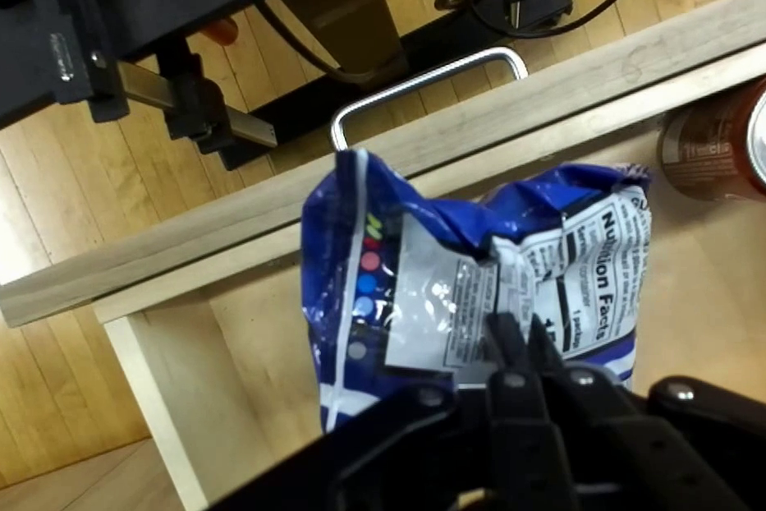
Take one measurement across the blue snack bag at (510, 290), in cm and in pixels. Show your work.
Actual span ~ 10.2 cm
Edges: (302, 290), (639, 290)
Span in pixels = 639 - 302 = 337 px
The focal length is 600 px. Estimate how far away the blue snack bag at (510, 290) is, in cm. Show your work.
Distance from the camera = focal length * actual span / span in pixels = 600 * 10.2 / 337 = 18.2 cm
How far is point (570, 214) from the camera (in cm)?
17.0
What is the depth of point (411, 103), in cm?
103.6
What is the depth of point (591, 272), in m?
0.179
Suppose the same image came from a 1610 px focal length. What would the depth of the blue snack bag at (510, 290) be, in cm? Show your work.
Distance from the camera = focal length * actual span / span in pixels = 1610 * 10.2 / 337 = 48.7 cm
